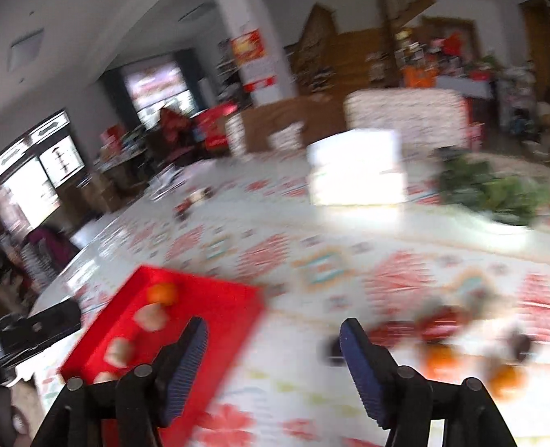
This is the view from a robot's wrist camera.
Work out how far point 167,73 is from point 285,243.
a) 150.5 cm
b) 657.4 cm
c) 314.6 cm
Answer:
b
In terms of distance to the camera, which is greater: point 98,243 or point 273,73?
a) point 273,73
b) point 98,243
Answer:
a
Tell me how far it is between point 96,362 and point 392,63.
a) 141.3 cm
b) 670.4 cm
c) 307.7 cm
Answer:
c
How far is point 183,263 from point 98,243?
a) 174.2 cm
b) 89.3 cm
c) 45.8 cm
Answer:
c
